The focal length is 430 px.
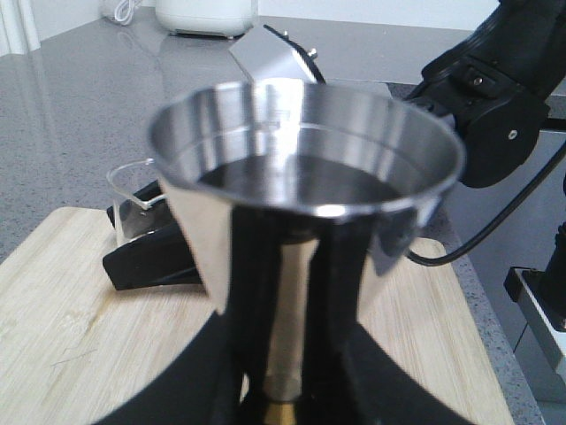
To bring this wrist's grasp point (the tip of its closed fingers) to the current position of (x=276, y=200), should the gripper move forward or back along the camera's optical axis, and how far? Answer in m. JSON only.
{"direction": "back", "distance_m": 0.021}

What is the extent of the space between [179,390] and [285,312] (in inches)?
0.73

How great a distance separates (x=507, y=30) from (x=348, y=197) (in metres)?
0.211

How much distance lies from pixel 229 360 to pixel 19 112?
1.793ft

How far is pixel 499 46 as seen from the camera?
0.251 m

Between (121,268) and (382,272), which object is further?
(121,268)

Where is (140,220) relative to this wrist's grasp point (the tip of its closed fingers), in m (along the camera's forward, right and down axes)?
(0.109, -0.073, -0.019)

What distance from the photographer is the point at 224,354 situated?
0.077 meters

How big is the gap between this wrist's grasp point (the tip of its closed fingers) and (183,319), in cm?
13.4

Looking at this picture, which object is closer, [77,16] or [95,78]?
[95,78]

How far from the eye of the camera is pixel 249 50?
0.209 meters

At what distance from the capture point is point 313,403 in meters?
0.073

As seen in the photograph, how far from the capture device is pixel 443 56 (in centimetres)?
28.3

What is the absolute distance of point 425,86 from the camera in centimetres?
28.3

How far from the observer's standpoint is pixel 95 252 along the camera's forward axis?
10.91 inches

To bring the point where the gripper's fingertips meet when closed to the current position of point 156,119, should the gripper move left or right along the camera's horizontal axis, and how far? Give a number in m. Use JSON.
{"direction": "left", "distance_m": 0.021}

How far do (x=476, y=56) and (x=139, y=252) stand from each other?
0.728ft

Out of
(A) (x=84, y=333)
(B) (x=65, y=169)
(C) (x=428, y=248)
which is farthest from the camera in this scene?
(B) (x=65, y=169)

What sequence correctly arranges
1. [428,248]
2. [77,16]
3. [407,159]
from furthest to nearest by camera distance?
[77,16]
[428,248]
[407,159]

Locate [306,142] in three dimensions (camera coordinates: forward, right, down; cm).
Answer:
(9.7, 0.5, -1.2)

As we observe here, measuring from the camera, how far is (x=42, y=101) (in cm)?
55.0

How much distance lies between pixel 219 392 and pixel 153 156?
0.036 m

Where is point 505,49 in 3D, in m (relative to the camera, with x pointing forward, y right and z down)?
(0.249, 0.126, -0.082)

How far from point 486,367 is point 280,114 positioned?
0.636 ft

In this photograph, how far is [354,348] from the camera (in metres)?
0.077

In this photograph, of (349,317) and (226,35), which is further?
(226,35)

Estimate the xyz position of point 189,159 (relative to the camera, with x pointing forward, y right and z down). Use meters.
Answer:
(0.084, -0.018, -0.007)
